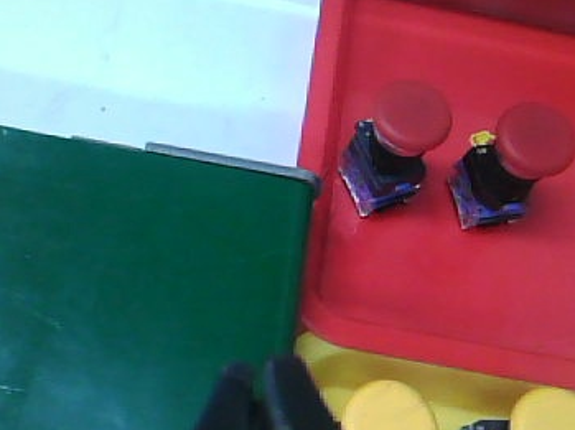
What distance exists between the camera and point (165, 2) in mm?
475

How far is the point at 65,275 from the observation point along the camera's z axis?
0.327 metres

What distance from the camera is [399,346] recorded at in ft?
1.223

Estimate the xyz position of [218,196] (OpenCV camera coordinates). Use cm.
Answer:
(-3.0, -0.8, 35.1)

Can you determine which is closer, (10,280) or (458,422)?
(10,280)

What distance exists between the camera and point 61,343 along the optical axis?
31.6 centimetres

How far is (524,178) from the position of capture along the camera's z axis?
0.388 metres

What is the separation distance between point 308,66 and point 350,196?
87 mm

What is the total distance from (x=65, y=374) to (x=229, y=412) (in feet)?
0.765

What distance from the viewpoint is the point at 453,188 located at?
44.2 centimetres

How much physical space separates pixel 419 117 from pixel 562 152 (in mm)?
67

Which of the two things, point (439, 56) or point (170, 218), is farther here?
point (439, 56)

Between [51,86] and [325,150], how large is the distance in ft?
0.507

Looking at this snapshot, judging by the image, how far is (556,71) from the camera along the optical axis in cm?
49.6

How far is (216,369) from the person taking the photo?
32.1cm

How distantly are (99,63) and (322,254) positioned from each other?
166mm

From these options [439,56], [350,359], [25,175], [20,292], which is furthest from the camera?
[439,56]

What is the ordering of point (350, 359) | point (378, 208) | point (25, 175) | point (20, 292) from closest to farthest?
1. point (20, 292)
2. point (25, 175)
3. point (350, 359)
4. point (378, 208)

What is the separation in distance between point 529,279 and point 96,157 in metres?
0.232

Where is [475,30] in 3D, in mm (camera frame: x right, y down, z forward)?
(114, -113, 500)

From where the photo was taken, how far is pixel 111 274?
0.330 m

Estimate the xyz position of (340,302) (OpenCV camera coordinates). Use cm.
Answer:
(2.6, 4.4, 40.8)

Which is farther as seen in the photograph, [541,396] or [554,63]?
[554,63]
